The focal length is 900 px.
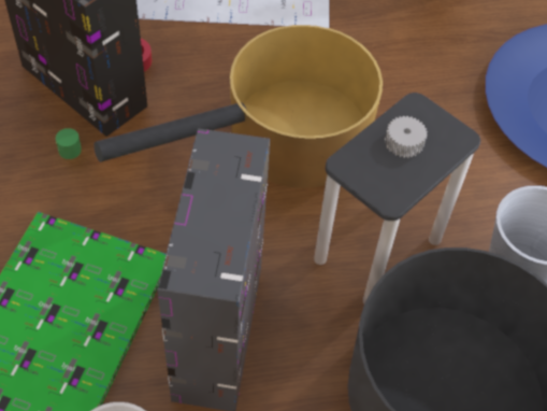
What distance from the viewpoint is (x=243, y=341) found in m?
0.831

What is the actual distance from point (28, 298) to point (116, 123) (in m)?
0.246

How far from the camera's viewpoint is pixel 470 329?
36.87 inches

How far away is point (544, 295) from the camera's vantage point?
2.790 feet

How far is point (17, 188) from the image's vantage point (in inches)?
39.90

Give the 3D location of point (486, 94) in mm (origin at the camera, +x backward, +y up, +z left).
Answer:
(-1101, 136, -259)

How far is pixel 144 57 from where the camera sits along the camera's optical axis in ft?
3.642

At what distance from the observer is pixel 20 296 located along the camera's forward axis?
3.031 ft

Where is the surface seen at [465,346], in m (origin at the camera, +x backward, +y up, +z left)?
(-0.925, -0.143, -0.195)

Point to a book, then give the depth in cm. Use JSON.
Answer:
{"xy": [51, 332], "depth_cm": 90.3}

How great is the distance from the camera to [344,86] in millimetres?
1099

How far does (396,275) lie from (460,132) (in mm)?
149

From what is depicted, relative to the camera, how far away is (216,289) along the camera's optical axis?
2.280ft

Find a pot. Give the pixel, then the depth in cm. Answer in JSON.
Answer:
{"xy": [464, 357], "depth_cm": 91.9}

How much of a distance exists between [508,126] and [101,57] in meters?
0.484
